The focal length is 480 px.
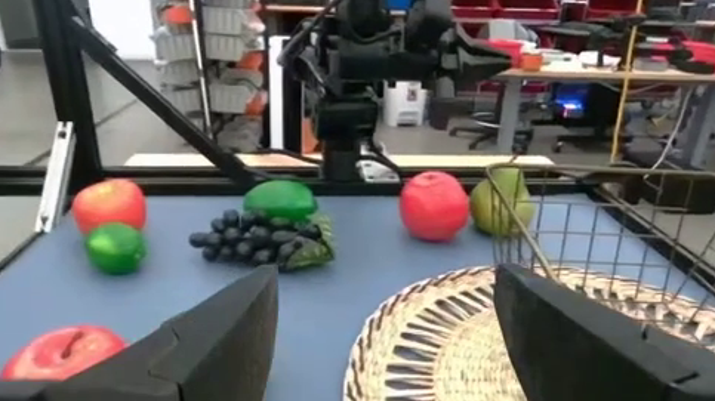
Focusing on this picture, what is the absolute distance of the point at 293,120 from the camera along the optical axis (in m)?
2.294

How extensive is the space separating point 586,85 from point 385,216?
3.414m

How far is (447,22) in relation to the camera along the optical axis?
50.8cm

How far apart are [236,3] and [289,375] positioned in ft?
8.248

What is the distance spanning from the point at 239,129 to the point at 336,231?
2396 mm

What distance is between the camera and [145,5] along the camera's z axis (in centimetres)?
439.6

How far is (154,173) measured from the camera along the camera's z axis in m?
0.683

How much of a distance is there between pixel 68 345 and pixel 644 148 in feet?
11.702

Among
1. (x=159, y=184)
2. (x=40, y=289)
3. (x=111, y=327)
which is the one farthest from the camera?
(x=159, y=184)

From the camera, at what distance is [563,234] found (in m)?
0.585

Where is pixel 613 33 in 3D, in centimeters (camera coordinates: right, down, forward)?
(126.1, -82.6, 239.5)

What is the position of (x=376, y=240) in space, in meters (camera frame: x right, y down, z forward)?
(0.021, 0.046, 0.553)

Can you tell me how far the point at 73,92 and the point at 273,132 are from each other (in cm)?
179.3

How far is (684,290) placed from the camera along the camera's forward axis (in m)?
0.480

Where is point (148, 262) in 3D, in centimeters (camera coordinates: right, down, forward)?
(-21.8, 6.5, 49.1)

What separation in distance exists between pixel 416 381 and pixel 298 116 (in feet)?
6.717

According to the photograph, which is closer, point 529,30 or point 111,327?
point 111,327

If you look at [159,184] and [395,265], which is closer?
[395,265]

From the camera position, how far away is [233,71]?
8.916 feet

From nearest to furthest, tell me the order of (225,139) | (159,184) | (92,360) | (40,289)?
(92,360)
(40,289)
(159,184)
(225,139)

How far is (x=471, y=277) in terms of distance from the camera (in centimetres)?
48.5

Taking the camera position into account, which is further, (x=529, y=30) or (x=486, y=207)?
(x=529, y=30)

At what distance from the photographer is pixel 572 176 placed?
2.360 feet
